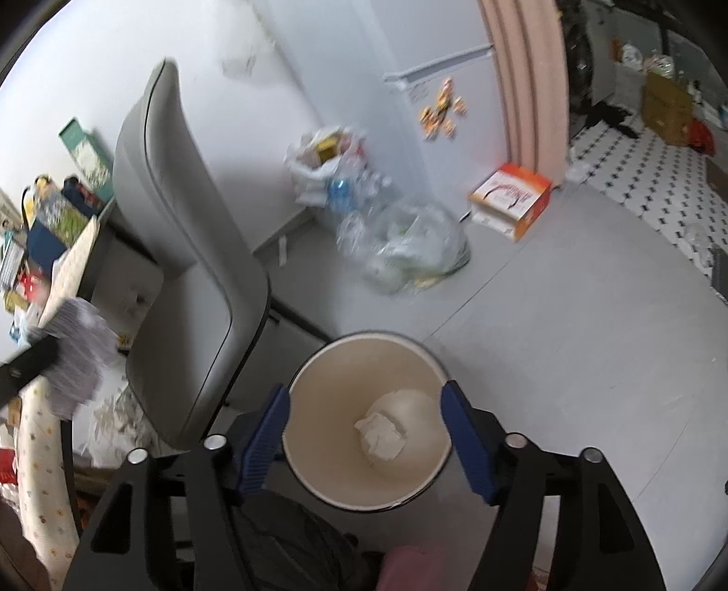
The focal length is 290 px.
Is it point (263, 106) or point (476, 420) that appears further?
point (263, 106)

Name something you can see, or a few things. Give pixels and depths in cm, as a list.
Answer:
- white crumpled paper wad [382, 439]: 51.4 cm
- bin [317, 359]: 40.5 cm

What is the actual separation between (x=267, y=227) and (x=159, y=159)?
3.136 ft

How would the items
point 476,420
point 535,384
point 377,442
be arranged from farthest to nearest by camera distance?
point 535,384 > point 377,442 > point 476,420

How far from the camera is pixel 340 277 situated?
1.051 m

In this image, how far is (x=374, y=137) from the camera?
824 millimetres

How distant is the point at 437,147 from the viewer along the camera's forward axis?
0.721 meters

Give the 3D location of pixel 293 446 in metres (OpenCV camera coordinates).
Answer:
(-0.101, 0.213, 0.359)

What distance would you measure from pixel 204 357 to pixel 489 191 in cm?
96.7

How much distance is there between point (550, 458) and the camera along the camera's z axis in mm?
62

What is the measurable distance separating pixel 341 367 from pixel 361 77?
734 millimetres

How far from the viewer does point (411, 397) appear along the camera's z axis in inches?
21.10

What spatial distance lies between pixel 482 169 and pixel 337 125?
0.550 meters

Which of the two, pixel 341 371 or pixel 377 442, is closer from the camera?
pixel 341 371

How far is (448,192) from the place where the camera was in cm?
85.8

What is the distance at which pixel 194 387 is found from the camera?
43.8 centimetres

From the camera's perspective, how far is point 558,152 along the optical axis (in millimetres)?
755

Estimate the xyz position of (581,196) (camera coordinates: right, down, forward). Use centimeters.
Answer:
(88.1, -41.9, 86.1)
